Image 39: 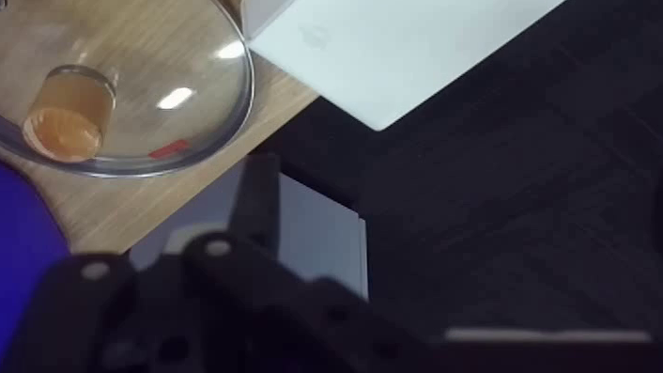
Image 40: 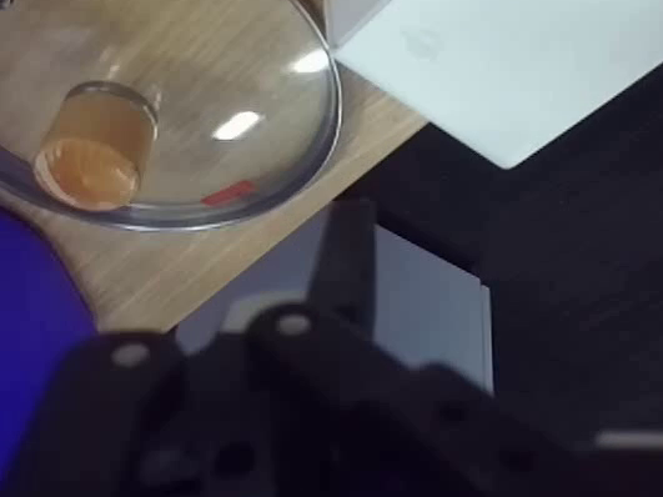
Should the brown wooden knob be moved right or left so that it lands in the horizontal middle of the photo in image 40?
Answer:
right
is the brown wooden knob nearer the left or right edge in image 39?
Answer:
left
